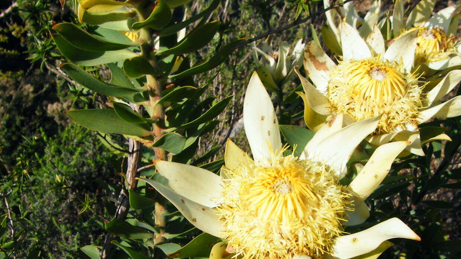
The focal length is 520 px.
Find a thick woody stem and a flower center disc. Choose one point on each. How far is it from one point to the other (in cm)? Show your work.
Thick woody stem: pixel (157, 130), depth ≈ 27.2 cm
Flower center disc: pixel (281, 209), depth ≈ 23.7 cm
Offset across the image ≈ 7.6 cm
Depth offset = 27.2 - 23.7 = 3.5 cm
Distance = √(offset across the image² + depth offset²) = √(7.6² + 3.5²) = 8.4 cm
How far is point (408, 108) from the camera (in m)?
0.290
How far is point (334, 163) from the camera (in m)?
0.263
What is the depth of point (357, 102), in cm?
29.5
